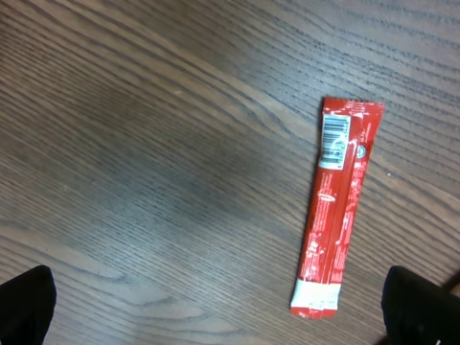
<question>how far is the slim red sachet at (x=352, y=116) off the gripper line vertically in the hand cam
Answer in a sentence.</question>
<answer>The gripper-frame vertical offset from the gripper line to the slim red sachet at (x=352, y=116) comes out to 2.1 centimeters up.</answer>
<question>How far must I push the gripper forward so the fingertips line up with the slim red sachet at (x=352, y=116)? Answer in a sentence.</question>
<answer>Moving straight along its axis, the tool tip reaches the level of the slim red sachet at (x=352, y=116) after 11.3 centimeters.</answer>
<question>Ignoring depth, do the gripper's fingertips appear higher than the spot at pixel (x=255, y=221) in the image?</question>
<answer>No.</answer>
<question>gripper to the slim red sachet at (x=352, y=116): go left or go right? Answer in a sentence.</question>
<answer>With respect to the fingers, the slim red sachet at (x=352, y=116) is located on the right.</answer>
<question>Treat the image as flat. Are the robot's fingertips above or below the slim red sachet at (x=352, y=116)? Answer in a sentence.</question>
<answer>In the image, the robot's fingertips are below the slim red sachet at (x=352, y=116).</answer>
